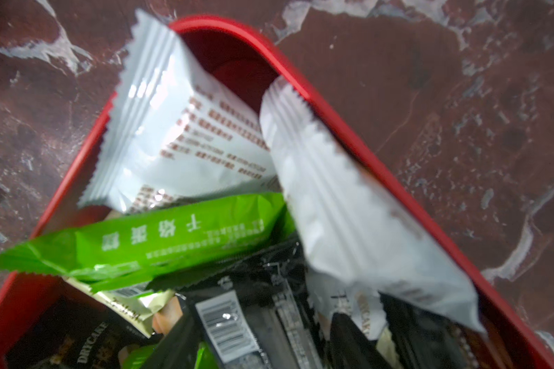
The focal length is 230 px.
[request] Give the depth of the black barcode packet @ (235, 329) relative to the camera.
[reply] Approximately 7.9 cm
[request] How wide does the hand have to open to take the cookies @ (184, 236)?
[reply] Approximately 2.3 cm
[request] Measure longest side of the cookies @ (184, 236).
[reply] Approximately 7.0 cm
